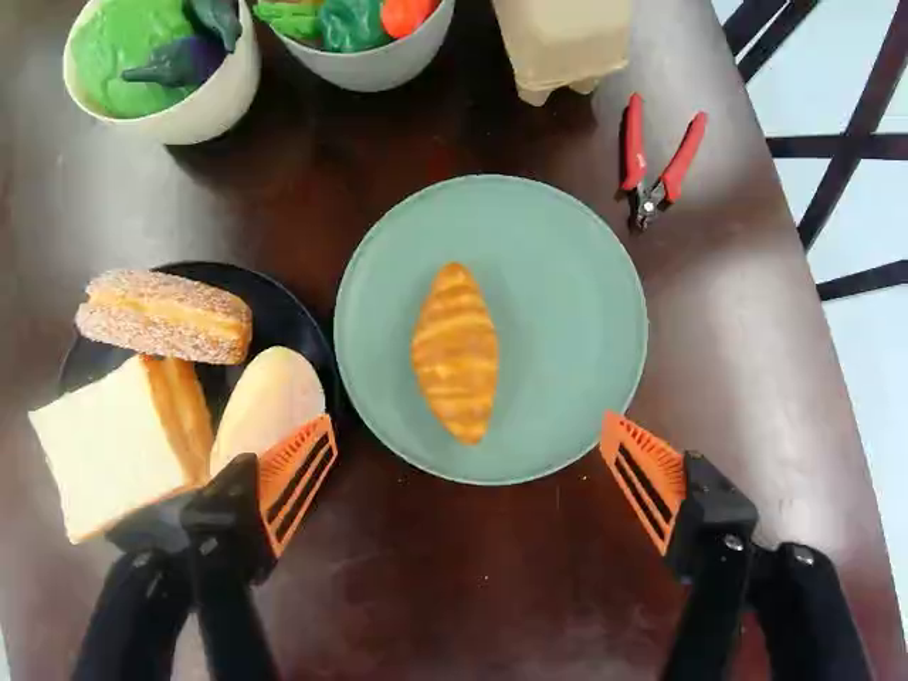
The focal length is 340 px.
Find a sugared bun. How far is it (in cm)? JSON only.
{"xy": [165, 315], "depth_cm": 24.6}
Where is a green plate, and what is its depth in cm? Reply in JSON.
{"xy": [575, 292], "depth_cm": 29.2}
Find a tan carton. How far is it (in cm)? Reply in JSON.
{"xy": [569, 41], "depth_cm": 25.7}
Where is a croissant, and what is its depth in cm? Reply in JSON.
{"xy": [457, 353], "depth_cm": 24.9}
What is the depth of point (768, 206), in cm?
30.0
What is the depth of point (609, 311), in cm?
28.6
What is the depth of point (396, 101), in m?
0.322
